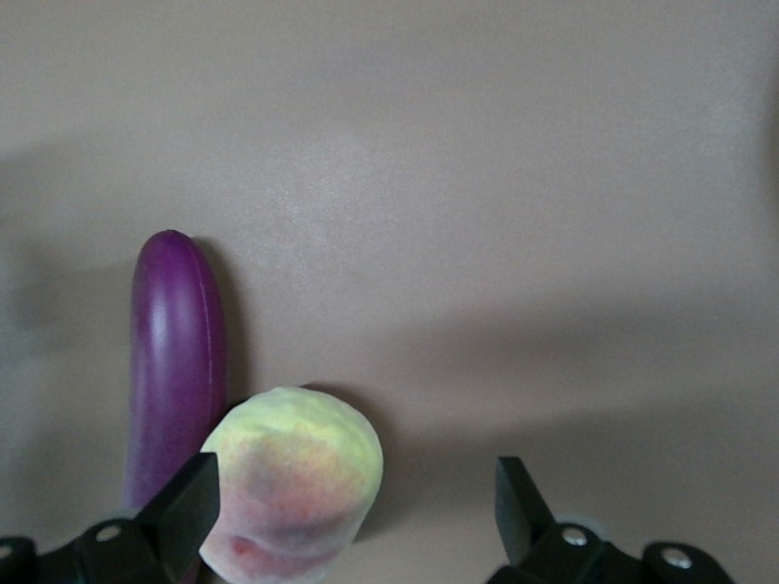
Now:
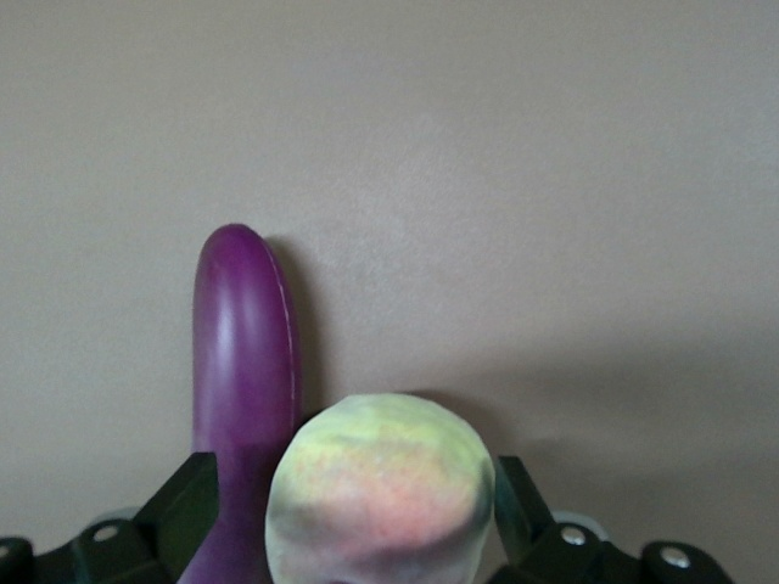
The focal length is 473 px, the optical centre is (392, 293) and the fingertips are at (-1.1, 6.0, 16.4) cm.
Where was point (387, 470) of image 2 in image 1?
[293, 460]
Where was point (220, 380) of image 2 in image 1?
[154, 368]
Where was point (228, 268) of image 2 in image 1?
[162, 270]
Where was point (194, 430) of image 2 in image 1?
[131, 410]
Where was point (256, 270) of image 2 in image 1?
[187, 273]
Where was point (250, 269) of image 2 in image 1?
[181, 271]
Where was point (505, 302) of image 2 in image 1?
[413, 300]
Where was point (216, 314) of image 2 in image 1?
[150, 311]
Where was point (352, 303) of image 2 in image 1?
[280, 299]
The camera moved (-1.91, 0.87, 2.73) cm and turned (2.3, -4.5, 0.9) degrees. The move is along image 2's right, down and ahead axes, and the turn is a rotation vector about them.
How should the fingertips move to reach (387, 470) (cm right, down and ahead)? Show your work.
In image 1: (293, 460)
Lens distortion: small
Corrected for the turn = (293, 460) rotated by (-2.3, 4.5, -0.9) degrees = (333, 481)
Disparity in x = 333 - 387 = -54 px
Pixels from centre = 333 - 392 = -59 px
Depth = (focal length * move right - pixels from centre * move ahead) / disparity = (473 * (-1.91) - (-59) * 2.73) / (-54) = (-903.43 - (-161.07)) / (-54) = -742.36 / (-54) = 13.7 cm
Right of the camera = (x - centre x) * depth / focal length = (387 - 392) * 13.7 / 473 = -0.1 cm
Down from the camera = (y - centre y) * depth / focal length = (470 - 293) * 13.7 / 473 = 5.1 cm
Offset = (right, down, depth) - fingertips = (-0.1, 5.1, 13.7) - (-1.1, 6.0, 16.4) = (1.0, -0.9, -2.7) cm
If I closed now, would that point be between the fingertips? maybe
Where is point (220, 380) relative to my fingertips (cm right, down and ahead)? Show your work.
In image 1: (154, 368)
Lens distortion: small, but the parallax is too slight for a reliable depth
Depth ~ 16.8 cm
Right of the camera = (x - centre x) * depth / focal length = (220 - 392) * 16.8 / 473 = -6.1 cm
Down from the camera = (y - centre y) * depth / focal length = (380 - 293) * 16.8 / 473 = 3.1 cm
Offset = (right, down, depth) - fingertips = (-6.1, 3.1, 16.8) - (-1.1, 6.0, 16.4) = (-5.0, -2.9, 0.4) cm
If I closed now, would that point be between the fingertips? no
